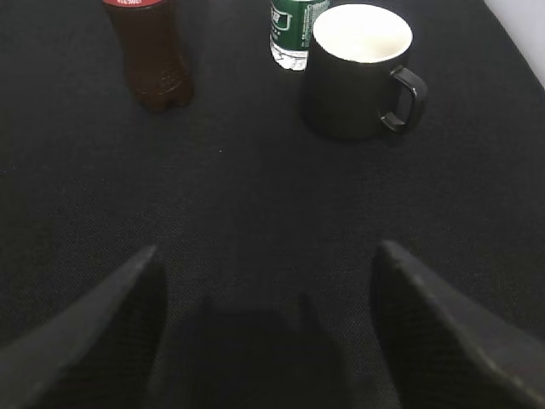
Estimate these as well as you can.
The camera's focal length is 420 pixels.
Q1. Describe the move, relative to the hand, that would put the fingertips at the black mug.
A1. Right: 75 mm / up: 19 mm / forward: 244 mm

